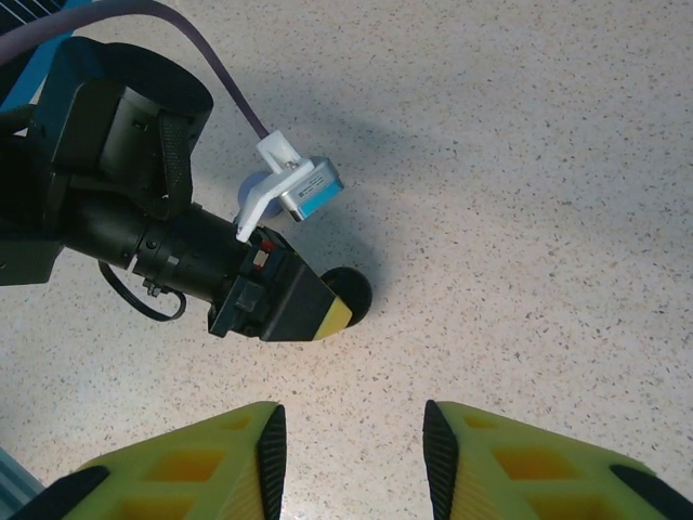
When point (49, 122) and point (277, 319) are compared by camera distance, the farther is point (277, 319).
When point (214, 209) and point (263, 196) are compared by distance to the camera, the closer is point (263, 196).
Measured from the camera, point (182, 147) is 21 cm away.
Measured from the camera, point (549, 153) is 35 cm away.
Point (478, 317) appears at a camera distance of 33 cm.
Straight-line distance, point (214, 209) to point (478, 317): 28 cm.
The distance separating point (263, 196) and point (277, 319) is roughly 8 cm.
